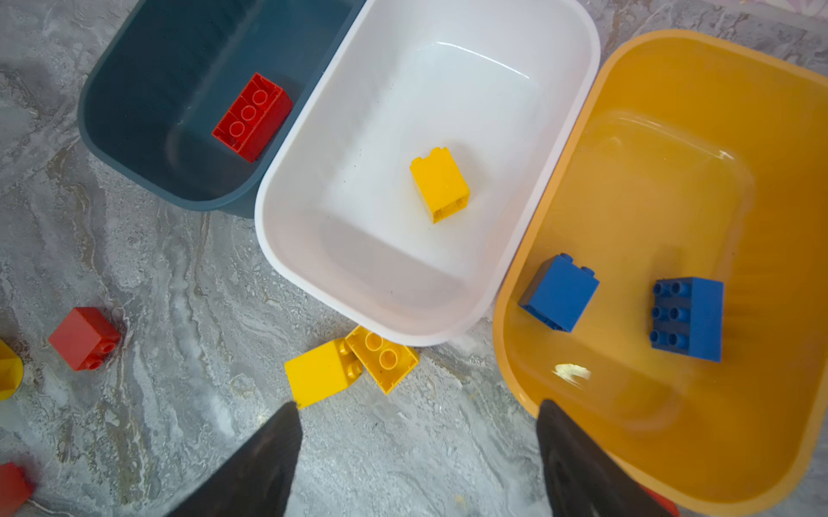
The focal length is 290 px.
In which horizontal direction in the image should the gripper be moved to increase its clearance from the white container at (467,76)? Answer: left
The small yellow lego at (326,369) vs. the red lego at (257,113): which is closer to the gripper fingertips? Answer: small yellow lego
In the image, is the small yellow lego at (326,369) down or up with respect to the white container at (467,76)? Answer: down
